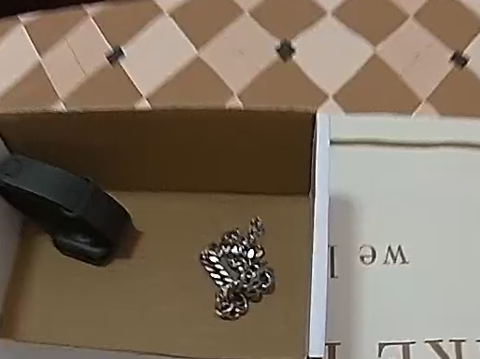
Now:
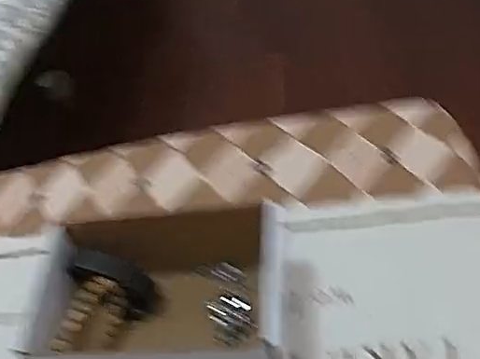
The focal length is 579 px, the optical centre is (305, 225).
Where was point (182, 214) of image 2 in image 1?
[171, 111]
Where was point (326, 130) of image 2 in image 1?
[379, 14]
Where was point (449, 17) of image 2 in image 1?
out of view
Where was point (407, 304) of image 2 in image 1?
out of view
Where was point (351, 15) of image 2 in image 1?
out of view
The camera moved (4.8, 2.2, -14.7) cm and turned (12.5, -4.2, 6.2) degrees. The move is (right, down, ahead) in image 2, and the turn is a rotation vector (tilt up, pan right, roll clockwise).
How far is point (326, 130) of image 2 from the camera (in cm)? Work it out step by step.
Match in image 1: (379, 14)
Lens distortion: too large to triangulate
Depth ~ 57.4 cm
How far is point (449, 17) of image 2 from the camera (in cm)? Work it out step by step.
Match in image 1: out of view, so can't triangulate
Depth ~ 155.7 cm
